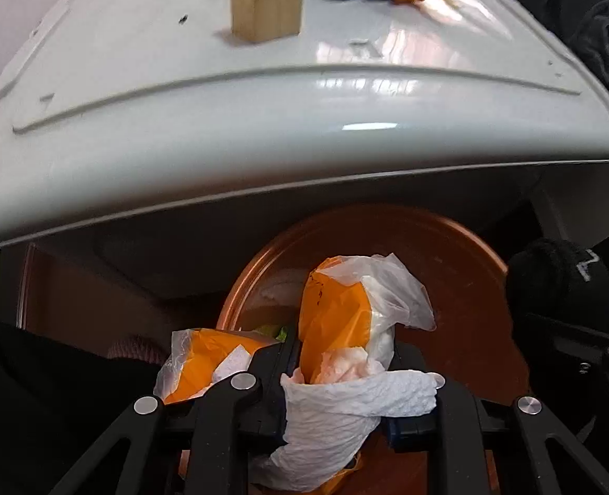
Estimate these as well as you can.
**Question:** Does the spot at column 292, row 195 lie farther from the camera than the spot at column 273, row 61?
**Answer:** yes

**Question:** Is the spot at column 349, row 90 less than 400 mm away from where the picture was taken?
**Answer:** yes

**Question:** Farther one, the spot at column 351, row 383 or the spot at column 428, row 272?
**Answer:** the spot at column 428, row 272

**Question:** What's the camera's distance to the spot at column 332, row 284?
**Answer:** about 92 mm

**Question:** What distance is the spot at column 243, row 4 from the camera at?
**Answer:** about 155 mm

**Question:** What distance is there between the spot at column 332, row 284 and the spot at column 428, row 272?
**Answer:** about 193 mm

